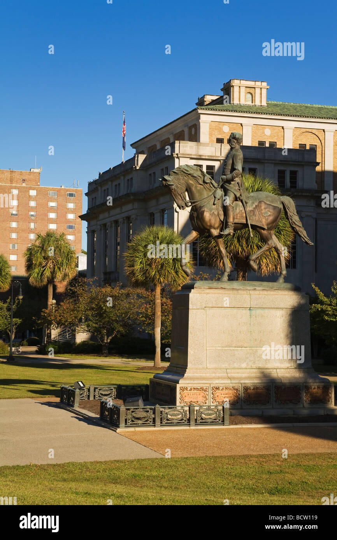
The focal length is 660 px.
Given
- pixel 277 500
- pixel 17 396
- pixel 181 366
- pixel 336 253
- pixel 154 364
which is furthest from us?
pixel 336 253

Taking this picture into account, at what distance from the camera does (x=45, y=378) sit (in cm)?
3203

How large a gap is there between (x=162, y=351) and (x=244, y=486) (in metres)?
47.6

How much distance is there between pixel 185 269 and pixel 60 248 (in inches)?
1857

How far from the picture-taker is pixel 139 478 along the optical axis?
1028cm

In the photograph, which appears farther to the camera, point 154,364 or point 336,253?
point 336,253

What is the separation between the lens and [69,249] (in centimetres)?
6550

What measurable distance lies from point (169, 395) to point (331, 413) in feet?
14.9

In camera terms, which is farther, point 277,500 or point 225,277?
point 225,277

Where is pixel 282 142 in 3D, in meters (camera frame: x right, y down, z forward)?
(13.12, -14.73, 76.38)

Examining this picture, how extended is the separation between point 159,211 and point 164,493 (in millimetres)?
63680

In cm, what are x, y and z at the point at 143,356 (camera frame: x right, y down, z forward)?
(-220, 748, 5725)

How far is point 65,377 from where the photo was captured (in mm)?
32375

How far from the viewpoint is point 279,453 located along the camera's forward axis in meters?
12.6

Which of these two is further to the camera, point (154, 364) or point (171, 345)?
point (154, 364)

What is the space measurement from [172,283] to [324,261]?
3845 centimetres

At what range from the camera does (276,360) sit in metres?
18.0

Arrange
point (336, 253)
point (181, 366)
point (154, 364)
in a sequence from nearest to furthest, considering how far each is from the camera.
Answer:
point (181, 366), point (154, 364), point (336, 253)

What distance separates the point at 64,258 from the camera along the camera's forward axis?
64.1 m

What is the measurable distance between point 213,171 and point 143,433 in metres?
50.8

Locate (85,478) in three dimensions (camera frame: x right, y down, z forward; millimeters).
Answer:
(-1289, 3230, 10234)

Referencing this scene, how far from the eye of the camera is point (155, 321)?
39.5m

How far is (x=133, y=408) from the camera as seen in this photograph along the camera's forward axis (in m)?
15.7
